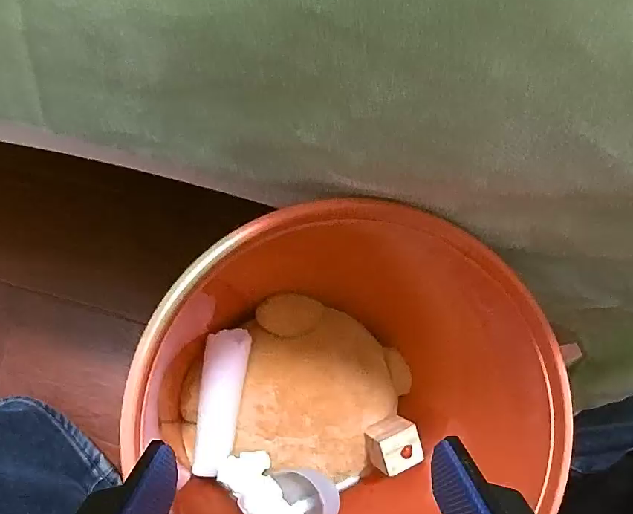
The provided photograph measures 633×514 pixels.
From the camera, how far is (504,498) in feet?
0.270

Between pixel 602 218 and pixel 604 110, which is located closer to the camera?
pixel 604 110

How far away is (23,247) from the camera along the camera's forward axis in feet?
1.420

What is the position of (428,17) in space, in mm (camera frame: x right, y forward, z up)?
(34, 124, 75)

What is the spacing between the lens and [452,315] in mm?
293

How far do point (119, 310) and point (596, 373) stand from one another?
44.4cm

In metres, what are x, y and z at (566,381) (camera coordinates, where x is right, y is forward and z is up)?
(0.142, 0.224, -0.065)

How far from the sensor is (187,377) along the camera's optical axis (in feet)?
1.023

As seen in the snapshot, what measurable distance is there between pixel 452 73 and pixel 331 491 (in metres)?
0.294

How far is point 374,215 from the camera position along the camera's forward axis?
233 millimetres

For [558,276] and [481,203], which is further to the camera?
[558,276]

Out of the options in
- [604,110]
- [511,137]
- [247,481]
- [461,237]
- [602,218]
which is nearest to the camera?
[604,110]

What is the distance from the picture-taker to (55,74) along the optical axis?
0.172 m

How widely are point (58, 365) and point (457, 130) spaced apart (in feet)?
1.405

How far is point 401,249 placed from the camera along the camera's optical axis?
0.882 ft

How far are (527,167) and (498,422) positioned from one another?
0.588 ft

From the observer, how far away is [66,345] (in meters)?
0.415

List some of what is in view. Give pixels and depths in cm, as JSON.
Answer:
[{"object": "glossy smooth orange plastic bucket", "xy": [489, 328], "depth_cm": 26.8}]
